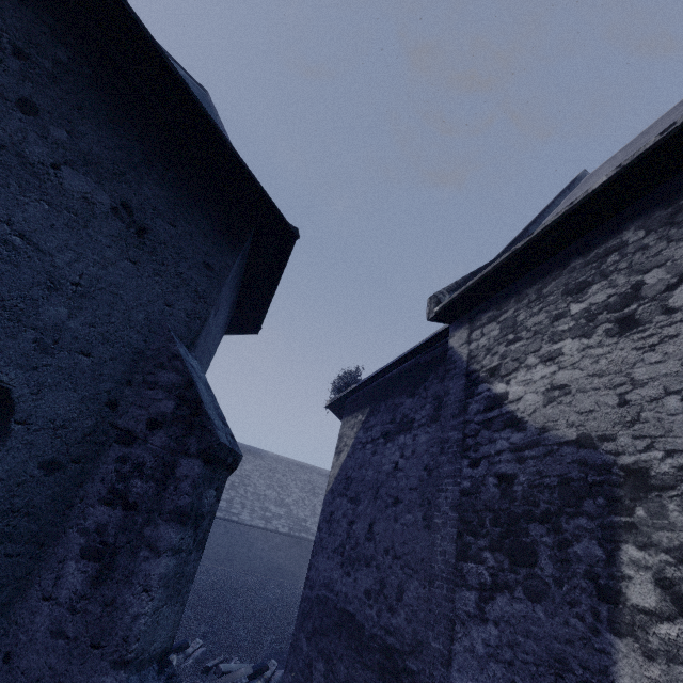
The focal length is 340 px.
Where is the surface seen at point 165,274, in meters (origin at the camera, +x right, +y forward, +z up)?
(-2.04, 3.97, 0.78)

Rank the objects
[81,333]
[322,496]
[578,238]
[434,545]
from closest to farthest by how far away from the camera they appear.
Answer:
[81,333] → [578,238] → [434,545] → [322,496]

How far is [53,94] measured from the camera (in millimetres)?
3143

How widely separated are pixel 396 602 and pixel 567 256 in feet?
18.0

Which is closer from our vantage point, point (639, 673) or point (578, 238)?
point (639, 673)

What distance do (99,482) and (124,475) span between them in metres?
0.21

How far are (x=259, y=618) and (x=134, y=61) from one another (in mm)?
16667

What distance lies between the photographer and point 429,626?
3623mm

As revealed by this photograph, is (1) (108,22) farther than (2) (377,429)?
No

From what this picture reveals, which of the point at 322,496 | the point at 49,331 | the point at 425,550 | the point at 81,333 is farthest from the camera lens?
the point at 322,496

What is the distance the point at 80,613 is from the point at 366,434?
6.49 metres

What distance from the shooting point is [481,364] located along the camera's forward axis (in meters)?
4.46

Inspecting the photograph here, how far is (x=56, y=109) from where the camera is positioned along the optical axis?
10.3 ft

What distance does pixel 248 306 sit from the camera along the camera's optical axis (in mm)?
7332

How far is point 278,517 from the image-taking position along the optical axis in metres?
26.9

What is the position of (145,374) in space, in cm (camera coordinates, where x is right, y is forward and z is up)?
(-206, 360, -34)

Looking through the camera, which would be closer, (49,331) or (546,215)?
(49,331)

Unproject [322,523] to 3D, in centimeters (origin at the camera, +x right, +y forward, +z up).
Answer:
(-49, 898, -479)

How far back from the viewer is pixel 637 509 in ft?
7.69

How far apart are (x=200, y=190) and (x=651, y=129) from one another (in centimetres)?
884

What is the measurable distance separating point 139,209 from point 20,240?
117 cm

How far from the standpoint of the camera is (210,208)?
4.59 metres

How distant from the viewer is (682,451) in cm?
224
